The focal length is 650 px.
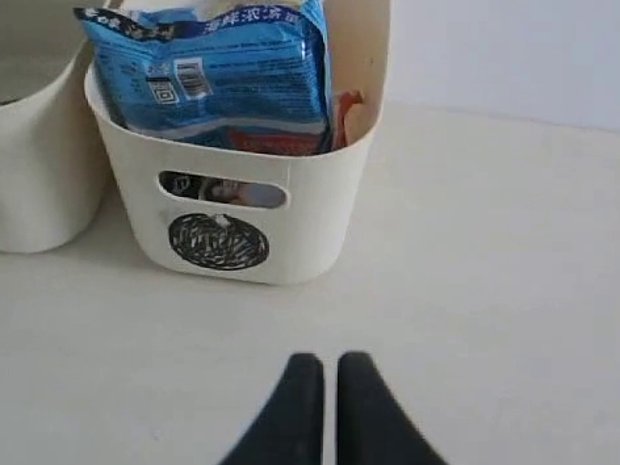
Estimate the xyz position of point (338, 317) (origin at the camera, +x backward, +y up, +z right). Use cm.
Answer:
(-46.0, -6.0, 2.0)

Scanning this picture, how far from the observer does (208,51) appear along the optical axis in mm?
373

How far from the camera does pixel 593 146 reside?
1.945 feet

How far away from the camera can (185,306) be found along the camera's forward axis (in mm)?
459

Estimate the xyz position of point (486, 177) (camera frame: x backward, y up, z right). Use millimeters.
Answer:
(-558, 48, 154)

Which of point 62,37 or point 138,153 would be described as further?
point 62,37

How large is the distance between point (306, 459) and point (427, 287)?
410 mm

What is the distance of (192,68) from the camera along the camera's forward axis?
1.234 ft

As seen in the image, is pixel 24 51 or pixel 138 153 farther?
pixel 24 51

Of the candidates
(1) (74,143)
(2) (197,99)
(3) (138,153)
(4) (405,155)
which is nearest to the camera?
(3) (138,153)

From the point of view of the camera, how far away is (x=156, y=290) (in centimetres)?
46.7

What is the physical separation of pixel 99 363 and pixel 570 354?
32.0cm

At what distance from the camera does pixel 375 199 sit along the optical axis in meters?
0.535

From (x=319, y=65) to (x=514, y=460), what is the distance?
27.0 centimetres

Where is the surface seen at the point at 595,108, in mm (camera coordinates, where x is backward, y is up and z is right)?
(-590, 115, 264)

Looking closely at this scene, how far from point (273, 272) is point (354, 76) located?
0.566 ft

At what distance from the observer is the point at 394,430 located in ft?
0.289

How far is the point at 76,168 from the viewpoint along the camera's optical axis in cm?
44.3

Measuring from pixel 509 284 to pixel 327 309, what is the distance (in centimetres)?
14.1

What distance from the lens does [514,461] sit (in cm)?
40.0

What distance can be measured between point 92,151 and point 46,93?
3.01 inches

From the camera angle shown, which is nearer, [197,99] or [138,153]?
[138,153]

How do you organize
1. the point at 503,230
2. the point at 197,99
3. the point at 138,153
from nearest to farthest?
the point at 138,153, the point at 197,99, the point at 503,230
